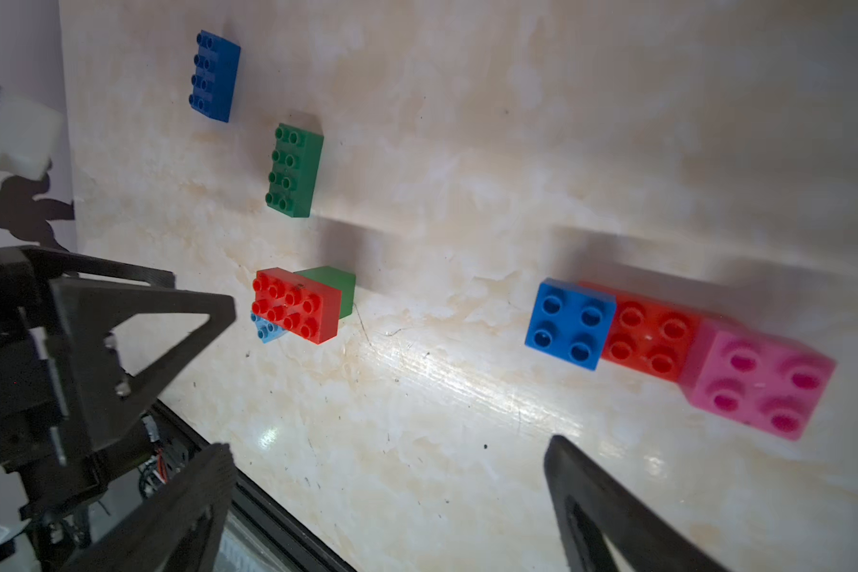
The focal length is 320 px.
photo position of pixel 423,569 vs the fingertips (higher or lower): lower
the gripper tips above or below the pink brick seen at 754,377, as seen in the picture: below
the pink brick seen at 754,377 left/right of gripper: right
